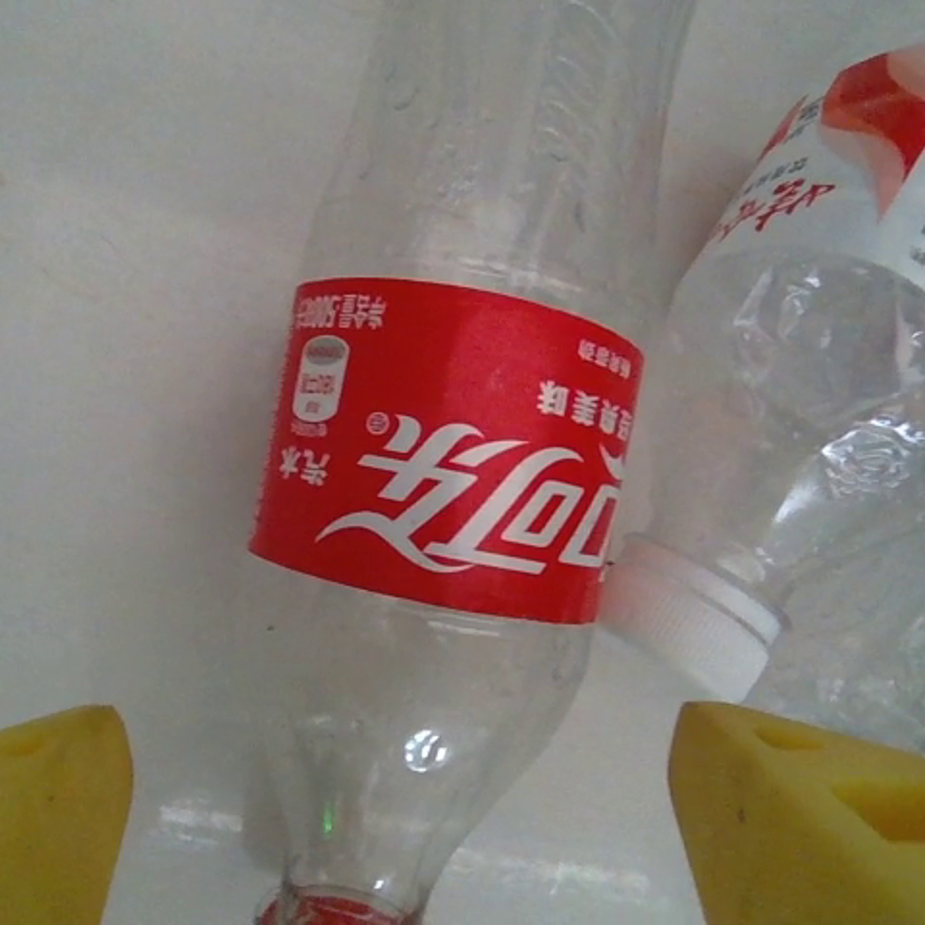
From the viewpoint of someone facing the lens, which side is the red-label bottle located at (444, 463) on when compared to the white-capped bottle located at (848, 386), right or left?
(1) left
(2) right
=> (2)
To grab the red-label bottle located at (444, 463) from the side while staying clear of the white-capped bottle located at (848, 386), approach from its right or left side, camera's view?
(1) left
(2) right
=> (1)
